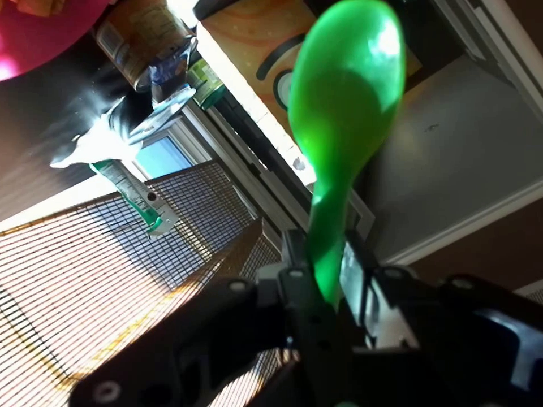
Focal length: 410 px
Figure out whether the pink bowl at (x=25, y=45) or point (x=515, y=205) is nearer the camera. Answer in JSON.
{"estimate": "pink bowl at (x=25, y=45)"}
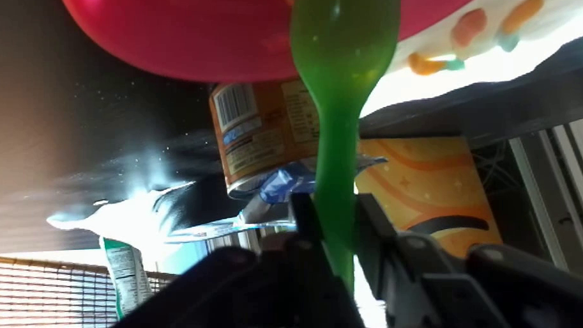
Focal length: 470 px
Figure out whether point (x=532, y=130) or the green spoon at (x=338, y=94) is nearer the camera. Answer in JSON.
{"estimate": "green spoon at (x=338, y=94)"}
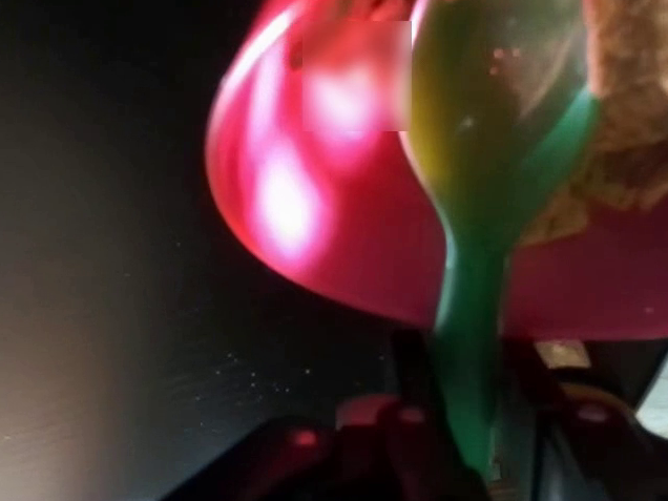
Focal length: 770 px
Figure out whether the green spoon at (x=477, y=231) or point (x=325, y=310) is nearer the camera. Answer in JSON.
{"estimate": "green spoon at (x=477, y=231)"}
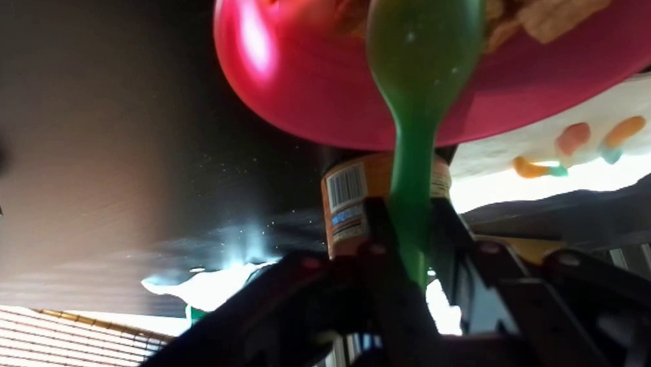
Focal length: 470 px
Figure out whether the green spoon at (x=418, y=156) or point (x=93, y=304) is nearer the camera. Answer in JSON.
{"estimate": "green spoon at (x=418, y=156)"}
